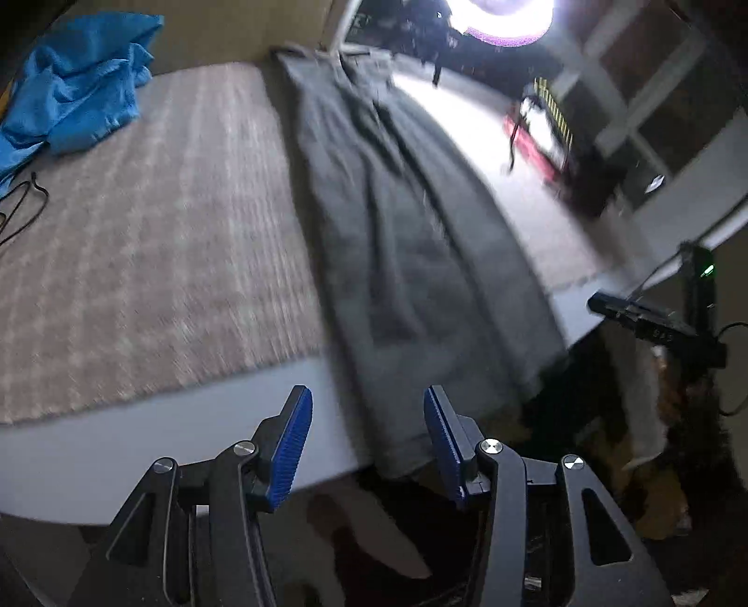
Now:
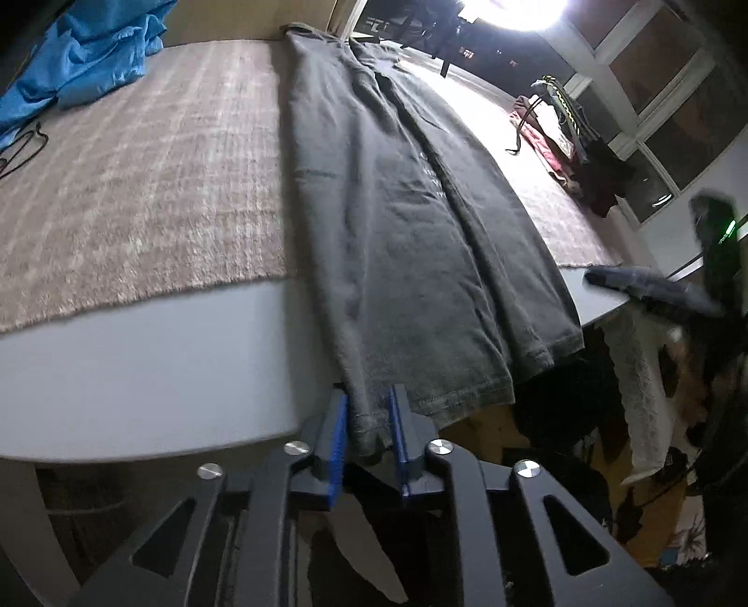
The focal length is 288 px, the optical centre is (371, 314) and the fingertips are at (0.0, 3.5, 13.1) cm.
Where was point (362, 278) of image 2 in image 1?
[387, 345]
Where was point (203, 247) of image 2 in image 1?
[248, 330]
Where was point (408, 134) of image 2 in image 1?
[411, 175]
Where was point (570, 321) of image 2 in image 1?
[558, 345]
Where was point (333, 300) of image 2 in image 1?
[363, 361]
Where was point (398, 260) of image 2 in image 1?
[414, 321]
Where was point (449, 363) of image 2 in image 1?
[464, 400]
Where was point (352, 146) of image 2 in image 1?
[366, 200]
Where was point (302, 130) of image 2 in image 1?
[317, 186]
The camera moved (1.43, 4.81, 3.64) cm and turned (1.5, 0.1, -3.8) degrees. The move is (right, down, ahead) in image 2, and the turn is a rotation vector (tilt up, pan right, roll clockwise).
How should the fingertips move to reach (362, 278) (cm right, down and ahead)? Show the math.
Same point in image 1: (387, 345)
Lens distortion: small
Corrected for the turn = (387, 345) rotated by (-1.5, -0.1, 3.8) degrees = (384, 354)
Parallax in y = 354 - 278 = 76 px
Pixels from centre = 354 - 314 = 40 px
Depth = (focal length * move down - pixels from centre * move ahead) / parallax = (288 * 4.81 - 40 * 3.64) / 76 = (1385.28 - 145.6) / 76 = 1239.68 / 76 = 16.3 cm
Right of the camera = (x - centre x) * depth / focal length = (362 - 371) * 16.3 / 288 = -0.5 cm
Down from the camera = (y - centre y) * depth / focal length = (278 - 314) * 16.3 / 288 = -2.0 cm
Offset = (right, down, depth) - fingertips = (-0.5, -2.0, 16.3) - (0.0, 3.5, 13.1) = (-0.5, -5.5, 3.2) cm
Would closing now pinch that exact spot? no
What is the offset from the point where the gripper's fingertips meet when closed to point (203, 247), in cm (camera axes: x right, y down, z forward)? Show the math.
Same point in image 1: (248, 330)
Lens distortion: too large to triangulate
Depth: about 14.4 cm
Right of the camera: about -9.8 cm
Down from the camera: about -3.9 cm
Offset = (right, down, depth) - fingertips = (-9.8, -3.9, 14.4) - (0.0, 3.5, 13.1) = (-9.8, -7.4, 1.3) cm
Would closing now pinch that exact spot? no
